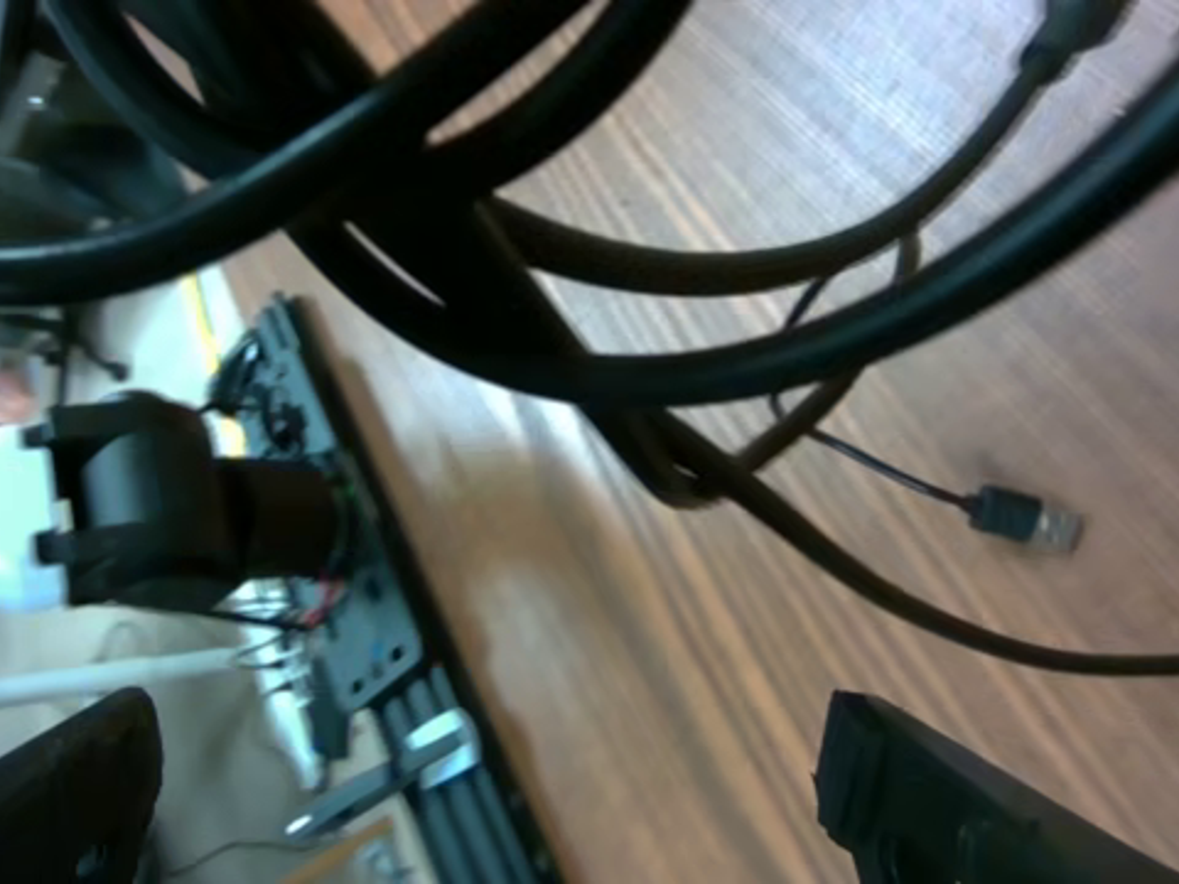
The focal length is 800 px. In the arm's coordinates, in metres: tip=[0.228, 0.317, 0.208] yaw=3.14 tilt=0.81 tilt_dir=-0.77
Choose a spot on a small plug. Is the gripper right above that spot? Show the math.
Small plug: at (1010, 514)
Spot straight below the gripper: (898, 598)
Gap right in the image ≈ 0.034 m
Gap up in the image ≈ 0.028 m
Image right, in the arm's axes = (cos(yaw), sin(yaw)) = (cos(3.14), sin(3.14)) = (-1.000, 0.002)
Image up, in the arm's axes = (-sin(yaw), cos(yaw)) = (-0.002, -1.000)
Move = gap right · image right + gap up · image up = 0.034 · (-1.000, 0.002) + 0.028 · (-0.002, -1.000) = (-0.034, -0.028) m
Target = tip + move = (0.228, 0.317) + (-0.034, -0.028) = (0.194, 0.289) m
Distance to move = √((-0.034)² + (-0.028)²) = 0.044 m
Lined up (within 0.02 m)? 0.044 ≥ 0.02, so no
